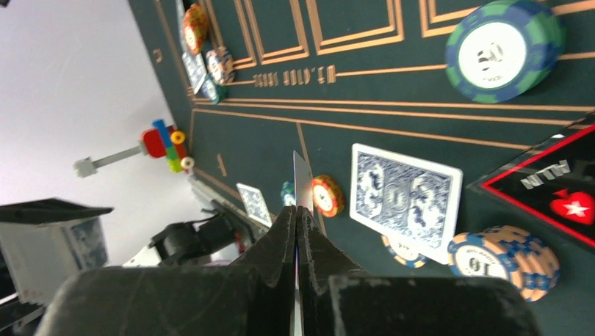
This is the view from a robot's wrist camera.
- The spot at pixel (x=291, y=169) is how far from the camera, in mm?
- 351 millimetres from the camera.
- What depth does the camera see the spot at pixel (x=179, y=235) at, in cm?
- Its depth is about 57.4 centimetres.
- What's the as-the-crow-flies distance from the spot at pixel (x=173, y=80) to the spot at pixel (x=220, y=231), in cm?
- Around 30.5 centimetres, point to point.
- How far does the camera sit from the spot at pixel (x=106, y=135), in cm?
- Roughly 75.3 centimetres from the viewpoint.
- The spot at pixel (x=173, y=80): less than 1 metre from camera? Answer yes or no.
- Yes.
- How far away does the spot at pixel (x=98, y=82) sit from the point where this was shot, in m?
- Looks like 0.722 metres.
